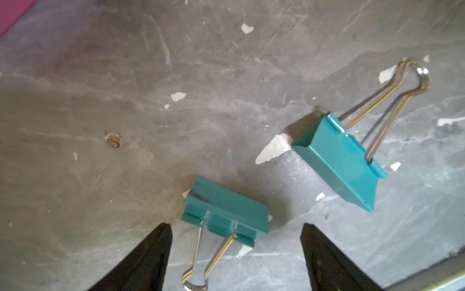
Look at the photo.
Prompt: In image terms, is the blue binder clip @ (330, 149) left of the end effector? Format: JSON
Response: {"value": false}

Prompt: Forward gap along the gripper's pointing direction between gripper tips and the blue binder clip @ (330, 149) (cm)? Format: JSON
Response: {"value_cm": 1.4}

